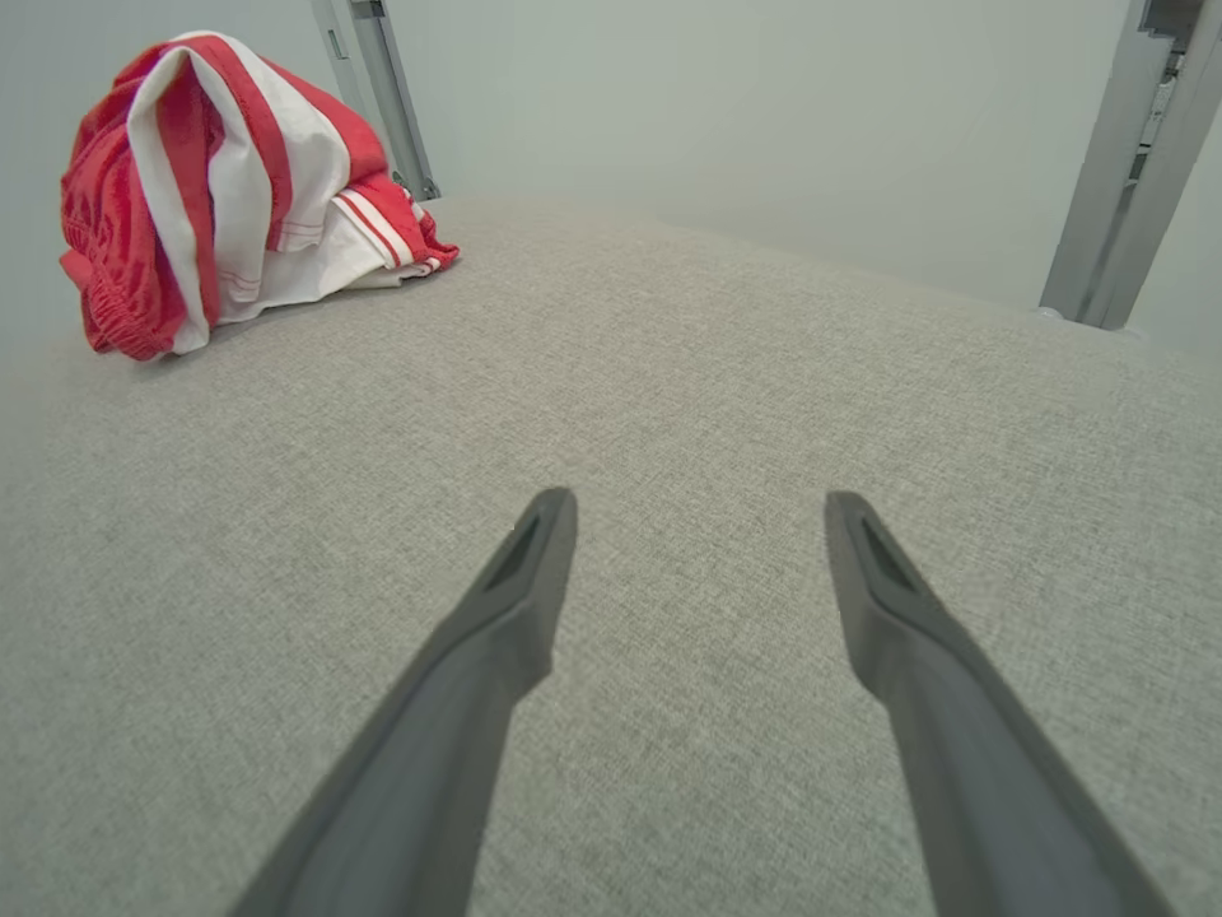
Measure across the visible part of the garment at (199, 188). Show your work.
Actual size ~ 17.6 cm
Opposite edges: (64, 232), (373, 132)
Size in the image = sqrt((373 - 64)**2 + (232 - 132)**2) = 325 px
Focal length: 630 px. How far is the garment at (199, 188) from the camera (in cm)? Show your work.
Distance from the camera = focal length * actual size / size in the image = 630 * 17.6 / 325 = 34.1 cm
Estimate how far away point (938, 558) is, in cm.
19.1
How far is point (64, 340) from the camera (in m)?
0.37
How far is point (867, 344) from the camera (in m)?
0.29
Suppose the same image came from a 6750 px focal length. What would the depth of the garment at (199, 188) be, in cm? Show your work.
Distance from the camera = focal length * actual size / size in the image = 6750 * 17.6 / 325 = 365.5 cm
